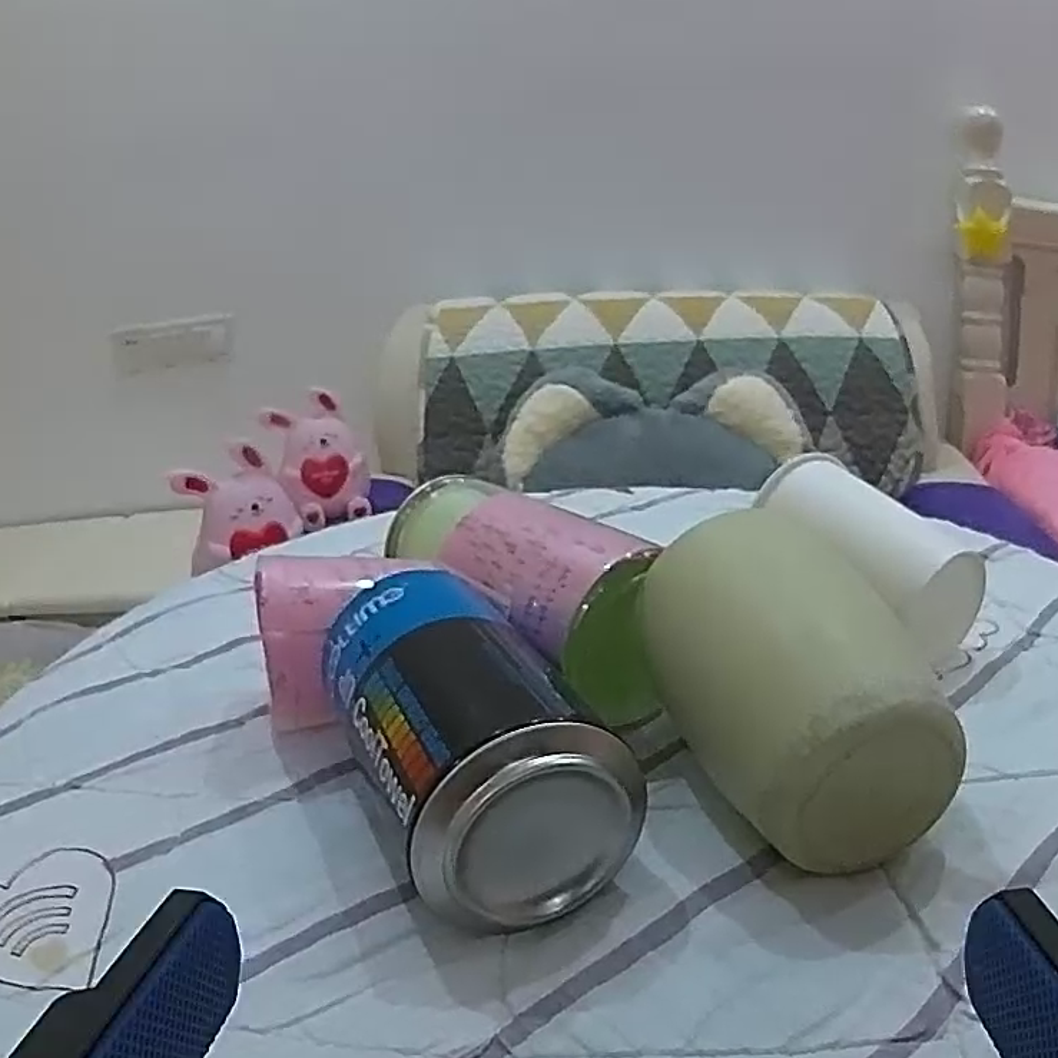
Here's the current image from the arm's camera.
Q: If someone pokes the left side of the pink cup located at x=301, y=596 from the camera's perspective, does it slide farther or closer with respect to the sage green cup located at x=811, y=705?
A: closer
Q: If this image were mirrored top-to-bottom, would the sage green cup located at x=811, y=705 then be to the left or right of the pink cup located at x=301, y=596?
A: right
